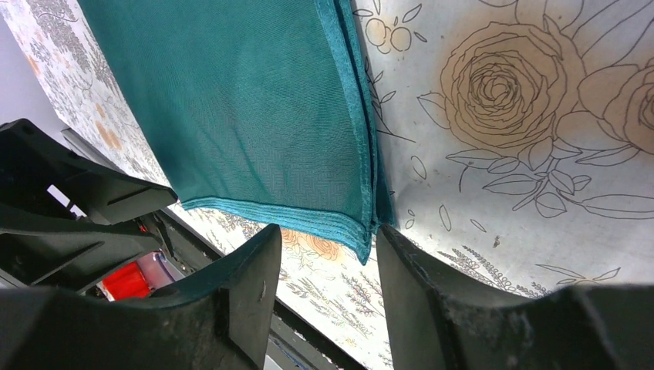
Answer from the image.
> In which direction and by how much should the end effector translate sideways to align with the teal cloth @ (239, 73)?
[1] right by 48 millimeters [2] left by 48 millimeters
[2] left by 48 millimeters
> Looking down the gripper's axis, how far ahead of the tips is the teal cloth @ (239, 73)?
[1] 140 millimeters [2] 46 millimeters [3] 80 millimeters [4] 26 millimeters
[3] 80 millimeters
